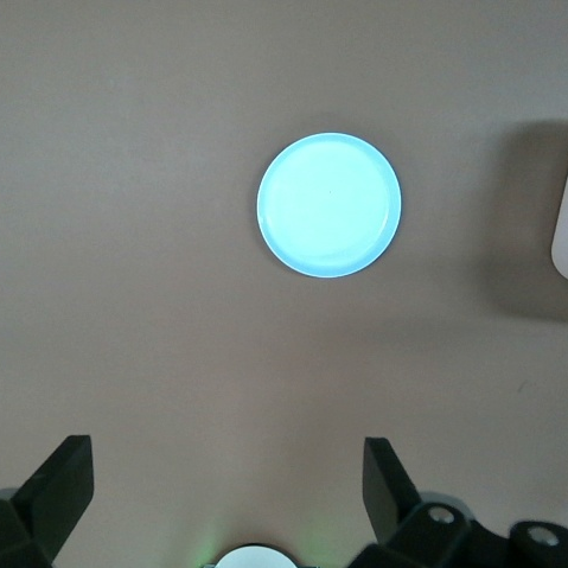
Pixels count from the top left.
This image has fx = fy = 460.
The real width of the light blue plate is roughly 18.4 cm.
The camera sees the light blue plate at a depth of 60.1 cm.
